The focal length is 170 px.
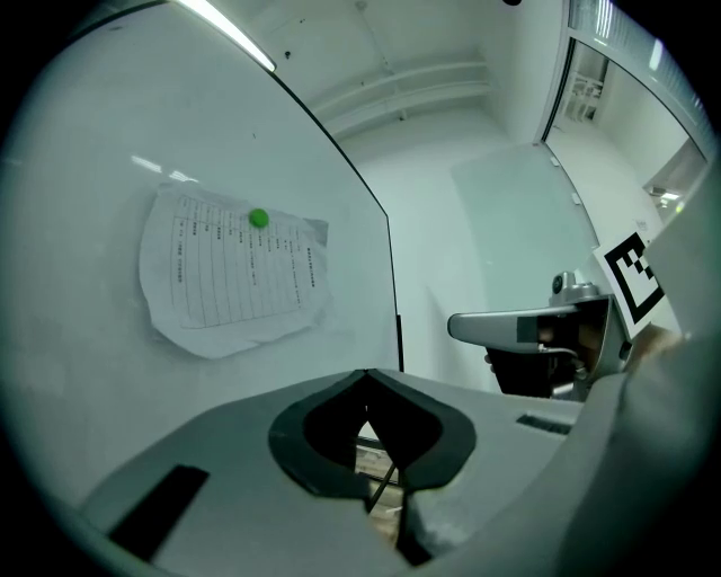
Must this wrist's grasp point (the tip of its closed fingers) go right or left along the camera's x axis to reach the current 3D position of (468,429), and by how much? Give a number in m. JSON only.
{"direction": "right", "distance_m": 0.027}

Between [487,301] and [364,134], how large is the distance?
2414mm

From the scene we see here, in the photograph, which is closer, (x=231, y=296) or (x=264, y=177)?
(x=231, y=296)

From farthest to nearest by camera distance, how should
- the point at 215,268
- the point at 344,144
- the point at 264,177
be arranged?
the point at 344,144 → the point at 264,177 → the point at 215,268

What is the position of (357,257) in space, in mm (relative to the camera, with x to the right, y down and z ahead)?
(-13, -95, 529)

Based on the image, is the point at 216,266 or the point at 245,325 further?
the point at 245,325

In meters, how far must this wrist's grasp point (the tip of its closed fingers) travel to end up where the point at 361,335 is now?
0.378

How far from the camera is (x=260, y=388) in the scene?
19.8cm

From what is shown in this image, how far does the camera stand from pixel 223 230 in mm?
181

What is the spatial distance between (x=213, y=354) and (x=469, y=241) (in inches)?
55.85

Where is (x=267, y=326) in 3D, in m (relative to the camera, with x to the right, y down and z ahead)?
(-0.137, 0.056, 0.226)

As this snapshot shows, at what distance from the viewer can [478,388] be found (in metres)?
0.955

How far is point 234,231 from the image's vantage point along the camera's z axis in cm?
19.6

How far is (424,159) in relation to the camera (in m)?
1.385

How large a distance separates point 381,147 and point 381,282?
188.1 cm

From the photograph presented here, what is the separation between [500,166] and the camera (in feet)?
3.348

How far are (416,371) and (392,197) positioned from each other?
1499 millimetres

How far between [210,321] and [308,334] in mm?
168

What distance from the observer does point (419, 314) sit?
1.214 metres

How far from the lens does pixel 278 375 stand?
0.748 ft

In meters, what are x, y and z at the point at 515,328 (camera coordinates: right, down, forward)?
(0.114, 0.031, 0.100)

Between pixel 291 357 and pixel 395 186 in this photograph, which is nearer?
pixel 291 357

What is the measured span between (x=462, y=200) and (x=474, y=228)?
27.2 cm

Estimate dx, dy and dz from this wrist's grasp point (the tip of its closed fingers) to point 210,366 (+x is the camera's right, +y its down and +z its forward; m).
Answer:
(-0.182, 0.038, 0.037)

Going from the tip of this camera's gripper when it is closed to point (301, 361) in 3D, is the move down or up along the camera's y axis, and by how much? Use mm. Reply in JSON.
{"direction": "down", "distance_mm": 74}

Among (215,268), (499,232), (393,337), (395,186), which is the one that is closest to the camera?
(215,268)

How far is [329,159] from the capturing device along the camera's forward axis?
0.441m
